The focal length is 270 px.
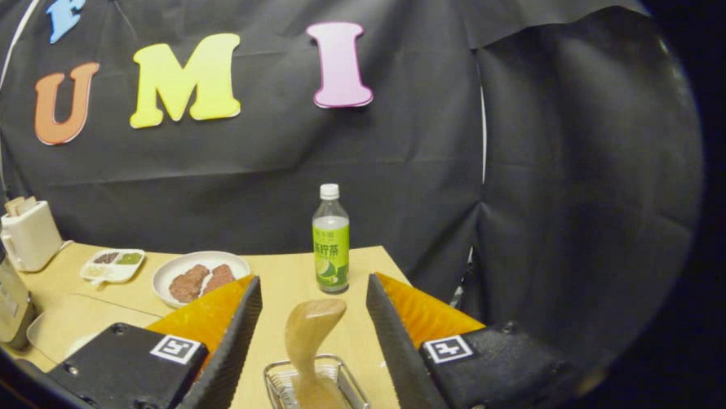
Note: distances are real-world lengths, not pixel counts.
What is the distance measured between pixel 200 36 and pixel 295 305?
2.662 ft

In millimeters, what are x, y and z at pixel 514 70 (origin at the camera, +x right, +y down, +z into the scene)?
(460, -395, 554)

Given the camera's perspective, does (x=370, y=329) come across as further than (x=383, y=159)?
No

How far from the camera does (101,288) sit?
0.959ft

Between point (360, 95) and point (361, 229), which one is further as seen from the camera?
point (361, 229)

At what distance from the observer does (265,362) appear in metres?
0.263

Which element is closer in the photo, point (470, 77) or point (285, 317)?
point (285, 317)

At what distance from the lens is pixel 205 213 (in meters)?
0.635

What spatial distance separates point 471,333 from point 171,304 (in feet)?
1.457

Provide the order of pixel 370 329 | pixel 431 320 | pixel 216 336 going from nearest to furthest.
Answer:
pixel 216 336, pixel 431 320, pixel 370 329

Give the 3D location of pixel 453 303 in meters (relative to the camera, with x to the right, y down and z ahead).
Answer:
(0.409, 0.479, 1.004)

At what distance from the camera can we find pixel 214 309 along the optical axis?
0.307ft

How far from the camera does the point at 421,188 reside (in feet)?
2.456

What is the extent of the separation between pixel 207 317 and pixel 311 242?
67.0 cm

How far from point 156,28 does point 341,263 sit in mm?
885

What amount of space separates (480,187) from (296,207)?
1.894 feet

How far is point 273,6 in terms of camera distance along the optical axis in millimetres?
517

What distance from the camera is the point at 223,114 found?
0.581 m

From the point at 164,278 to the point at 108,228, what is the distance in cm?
41.0

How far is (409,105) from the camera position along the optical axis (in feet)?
2.245

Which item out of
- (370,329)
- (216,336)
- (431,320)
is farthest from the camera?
(370,329)

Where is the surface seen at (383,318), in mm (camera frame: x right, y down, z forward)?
(13, 62, 115)

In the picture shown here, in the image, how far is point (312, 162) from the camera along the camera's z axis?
67.9 cm
